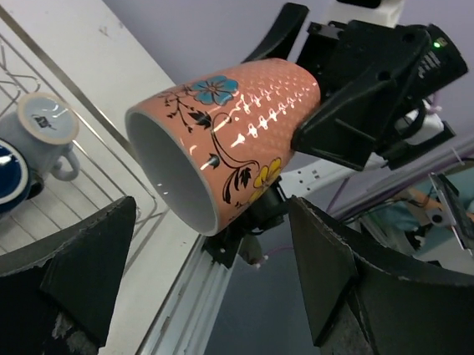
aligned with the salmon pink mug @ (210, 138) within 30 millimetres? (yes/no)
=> Yes
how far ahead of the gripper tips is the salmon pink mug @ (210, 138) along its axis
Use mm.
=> I'd say 27 millimetres.
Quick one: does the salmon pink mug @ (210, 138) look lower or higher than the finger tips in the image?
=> The salmon pink mug @ (210, 138) is higher in the image.
